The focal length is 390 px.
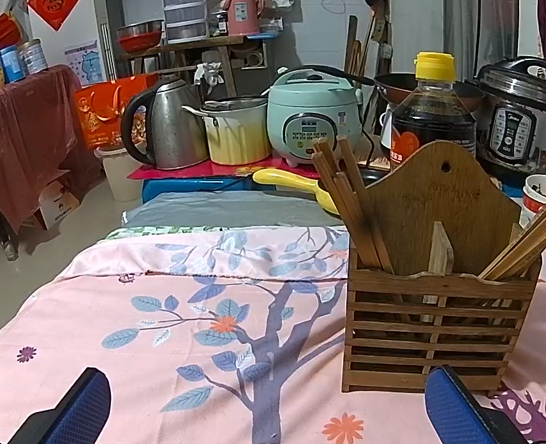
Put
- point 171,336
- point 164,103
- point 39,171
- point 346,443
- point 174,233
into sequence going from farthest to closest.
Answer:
point 39,171
point 164,103
point 174,233
point 171,336
point 346,443

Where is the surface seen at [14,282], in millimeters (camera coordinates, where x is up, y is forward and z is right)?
(-232, 1393, -1099)

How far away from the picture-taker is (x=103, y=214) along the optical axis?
6.136 feet

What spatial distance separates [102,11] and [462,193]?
92.32 inches

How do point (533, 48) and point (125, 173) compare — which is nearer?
point (533, 48)

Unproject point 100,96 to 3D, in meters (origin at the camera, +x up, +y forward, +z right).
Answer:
(0.651, 1.785, -0.864)

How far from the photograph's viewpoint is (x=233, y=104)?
0.882 metres

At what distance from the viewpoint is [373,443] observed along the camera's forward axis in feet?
0.829

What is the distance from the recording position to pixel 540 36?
0.784 meters

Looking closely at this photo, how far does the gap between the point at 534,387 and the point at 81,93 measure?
2.117 m

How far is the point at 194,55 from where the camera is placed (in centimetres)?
195.3

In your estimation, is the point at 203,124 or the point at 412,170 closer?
the point at 412,170

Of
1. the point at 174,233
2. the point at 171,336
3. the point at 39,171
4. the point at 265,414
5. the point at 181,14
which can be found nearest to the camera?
the point at 265,414

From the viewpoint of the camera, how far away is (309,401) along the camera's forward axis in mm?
295

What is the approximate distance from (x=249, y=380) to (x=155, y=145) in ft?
2.509

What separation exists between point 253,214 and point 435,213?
435 millimetres

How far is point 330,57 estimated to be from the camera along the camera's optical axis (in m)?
2.204

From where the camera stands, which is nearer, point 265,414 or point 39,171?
point 265,414

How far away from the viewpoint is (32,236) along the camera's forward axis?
171.5 centimetres

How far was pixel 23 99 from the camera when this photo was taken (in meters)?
1.436

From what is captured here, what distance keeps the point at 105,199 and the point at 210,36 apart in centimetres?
104.3

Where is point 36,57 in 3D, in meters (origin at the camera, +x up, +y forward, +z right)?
(0.842, 1.565, -1.151)

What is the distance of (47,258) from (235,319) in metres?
1.493
